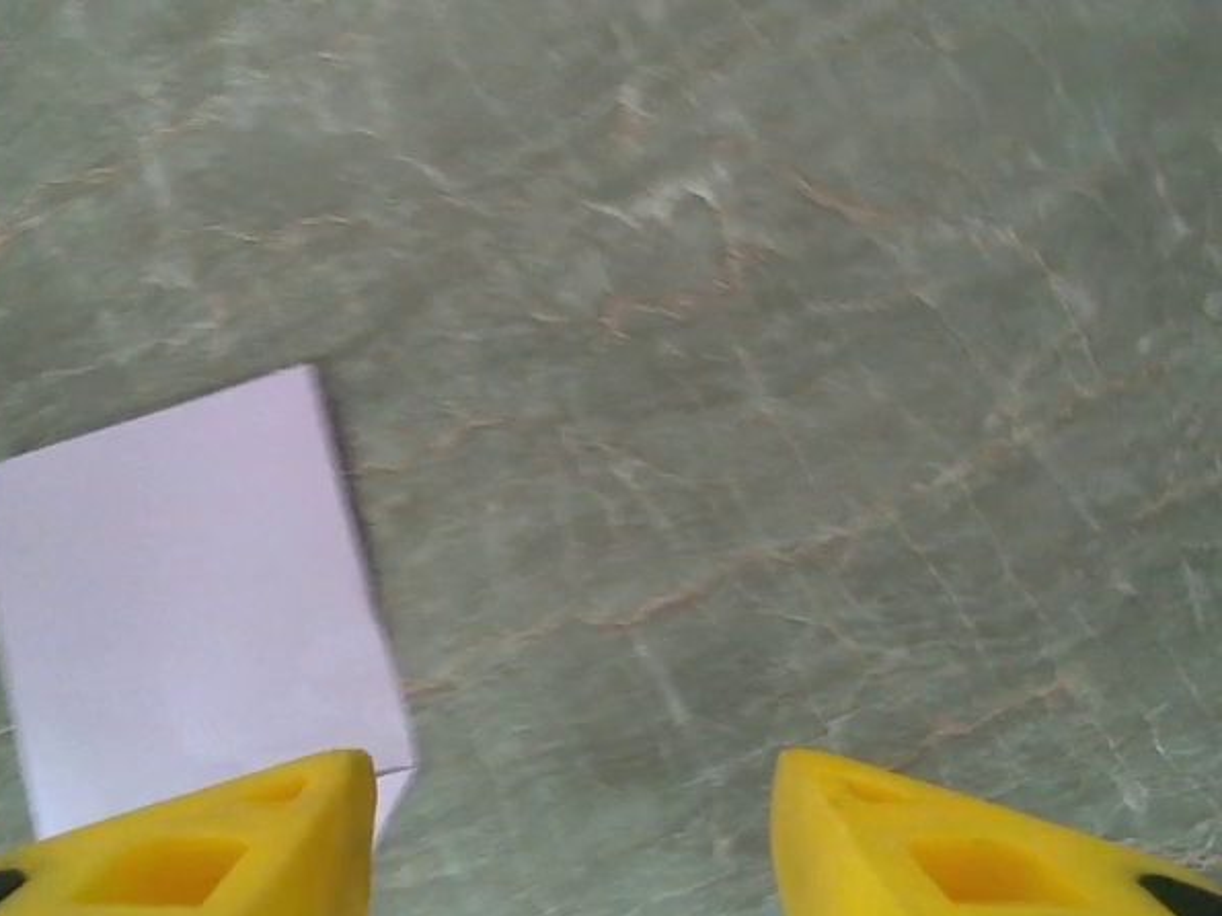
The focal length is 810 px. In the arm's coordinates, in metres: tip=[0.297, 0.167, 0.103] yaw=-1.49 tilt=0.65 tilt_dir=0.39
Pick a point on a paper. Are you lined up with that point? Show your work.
Paper: pixel (187, 627)
Spot straight below the gripper: (666, 706)
Gap right in the image ≈ -0.122 m
Gap up in the image ≈ 0.017 m
Image right, in the arm's axes = (cos(yaw), sin(yaw)) = (cos(-1.49), sin(-1.49)) = (0.081, -0.997)
Image up, in the arm's axes = (-sin(yaw), cos(yaw)) = (0.997, 0.081)
Move = gap right × image right + gap up × image up = -0.122 × (0.081, -0.997) + 0.017 × (0.997, 0.081) = (0.007, 0.123) m
New position = tip + move = (0.297, 0.167) + (0.007, 0.123) = (0.304, 0.290) m
Length of the move = √(0.007² + 0.123²) = 0.123 m
Lined up (within 0.02 m)? 0.123 ≥ 0.02, so no
